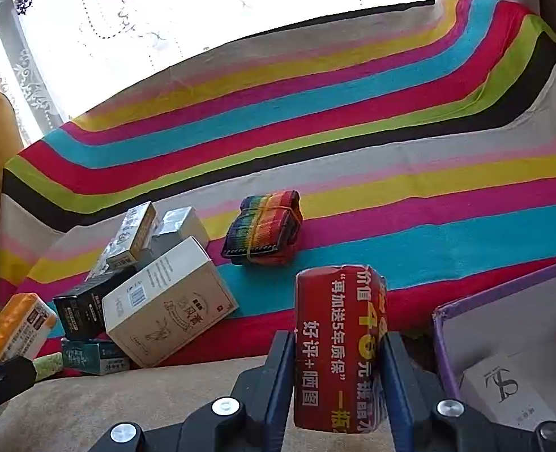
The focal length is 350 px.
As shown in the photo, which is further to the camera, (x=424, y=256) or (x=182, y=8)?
(x=182, y=8)

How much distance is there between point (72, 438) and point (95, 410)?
0.025 metres

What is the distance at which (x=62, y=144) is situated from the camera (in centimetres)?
60.5

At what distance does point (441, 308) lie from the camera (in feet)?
0.668

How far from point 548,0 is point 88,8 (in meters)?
0.840

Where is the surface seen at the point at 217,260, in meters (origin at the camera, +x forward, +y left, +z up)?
(0.335, 0.059, -0.033)

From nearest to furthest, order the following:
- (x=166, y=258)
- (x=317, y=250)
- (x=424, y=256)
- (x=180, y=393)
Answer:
(x=180, y=393), (x=424, y=256), (x=166, y=258), (x=317, y=250)

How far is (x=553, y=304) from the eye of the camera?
0.684ft

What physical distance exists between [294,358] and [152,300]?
16.5 centimetres

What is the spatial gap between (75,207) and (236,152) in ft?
1.070

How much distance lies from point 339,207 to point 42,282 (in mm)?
447

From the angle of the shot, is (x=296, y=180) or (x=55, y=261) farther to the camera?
(x=55, y=261)

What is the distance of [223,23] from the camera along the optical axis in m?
0.644

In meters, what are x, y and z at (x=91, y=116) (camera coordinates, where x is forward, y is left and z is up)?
(0.694, 0.436, 0.253)

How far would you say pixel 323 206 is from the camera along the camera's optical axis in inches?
13.71

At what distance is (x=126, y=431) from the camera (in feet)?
0.214

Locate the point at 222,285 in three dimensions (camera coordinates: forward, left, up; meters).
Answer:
(0.259, 0.042, -0.044)

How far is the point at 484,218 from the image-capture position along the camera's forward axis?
26.1 centimetres

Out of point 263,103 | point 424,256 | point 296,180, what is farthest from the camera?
point 263,103

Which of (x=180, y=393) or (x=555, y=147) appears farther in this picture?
(x=555, y=147)

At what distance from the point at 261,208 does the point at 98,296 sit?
16.6 centimetres

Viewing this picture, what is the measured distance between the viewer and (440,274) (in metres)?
0.233

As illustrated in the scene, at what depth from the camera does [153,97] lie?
2.202 ft
